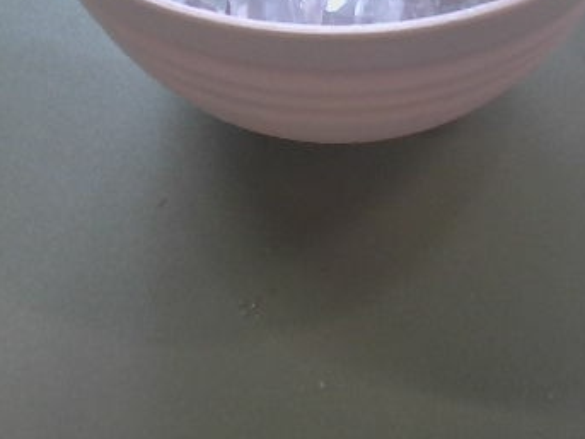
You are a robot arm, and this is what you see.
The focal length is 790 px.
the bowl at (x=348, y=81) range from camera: 0.202 metres.
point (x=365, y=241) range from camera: 0.271 metres.
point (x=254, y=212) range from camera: 0.280 metres.
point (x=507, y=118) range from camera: 0.297 metres.
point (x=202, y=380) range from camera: 0.248 metres.
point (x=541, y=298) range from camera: 0.257 metres.
